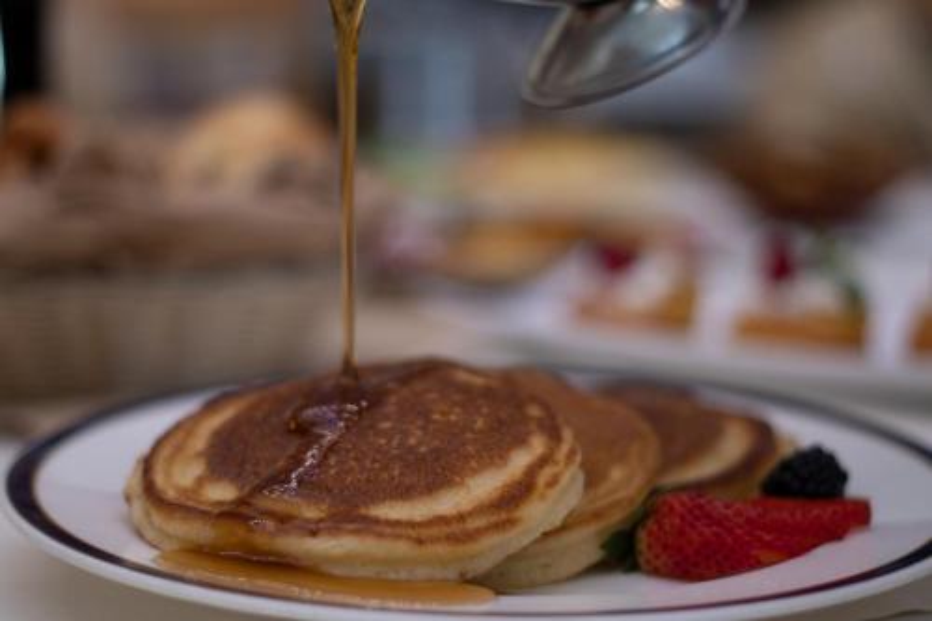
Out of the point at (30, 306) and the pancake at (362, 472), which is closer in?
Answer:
pancake at (362, 472)
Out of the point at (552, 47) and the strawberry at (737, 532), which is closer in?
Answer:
strawberry at (737, 532)
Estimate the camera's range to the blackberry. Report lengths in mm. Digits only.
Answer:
465
